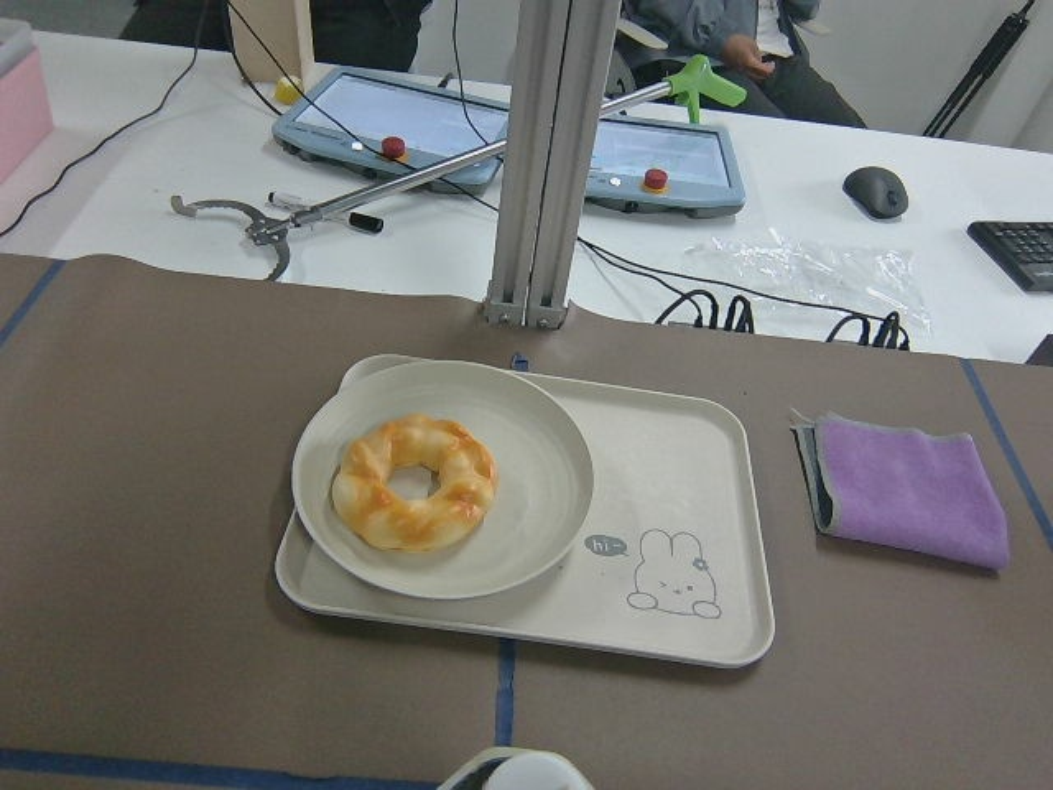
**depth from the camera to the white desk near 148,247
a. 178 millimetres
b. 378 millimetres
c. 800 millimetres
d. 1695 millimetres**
c

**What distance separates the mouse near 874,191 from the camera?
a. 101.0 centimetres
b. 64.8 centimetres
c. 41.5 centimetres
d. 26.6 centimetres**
a

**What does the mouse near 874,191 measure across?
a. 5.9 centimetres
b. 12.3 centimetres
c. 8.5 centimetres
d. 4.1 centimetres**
c

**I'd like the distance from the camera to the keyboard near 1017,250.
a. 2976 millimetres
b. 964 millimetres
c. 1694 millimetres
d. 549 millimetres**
b

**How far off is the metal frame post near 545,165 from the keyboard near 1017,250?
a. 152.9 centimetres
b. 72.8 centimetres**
b

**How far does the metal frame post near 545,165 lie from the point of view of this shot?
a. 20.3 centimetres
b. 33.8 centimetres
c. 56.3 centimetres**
c

